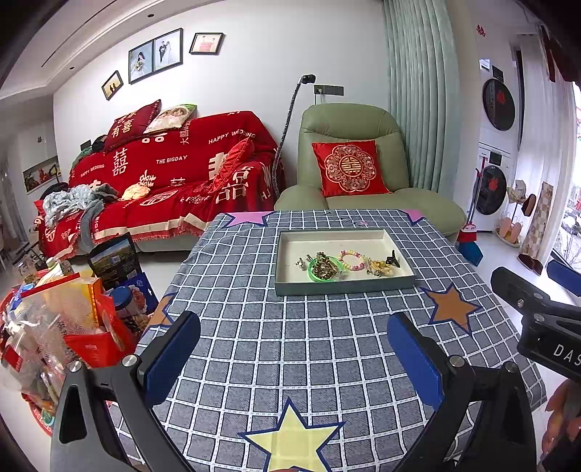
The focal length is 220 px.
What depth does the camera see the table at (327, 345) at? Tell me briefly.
Its depth is about 0.331 m.

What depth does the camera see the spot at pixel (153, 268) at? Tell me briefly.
Its depth is about 1.355 m.

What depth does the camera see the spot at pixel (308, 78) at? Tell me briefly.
Its depth is about 0.830 m.

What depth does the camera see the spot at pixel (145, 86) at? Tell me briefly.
Its depth is about 1.427 m.

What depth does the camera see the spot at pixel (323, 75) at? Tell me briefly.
Its depth is about 1.496 m.

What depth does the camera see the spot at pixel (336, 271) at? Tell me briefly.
Its depth is about 0.467 m.

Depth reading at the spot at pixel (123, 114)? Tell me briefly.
Maybe 1.551 m.

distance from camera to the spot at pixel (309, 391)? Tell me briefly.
That's 0.265 m.

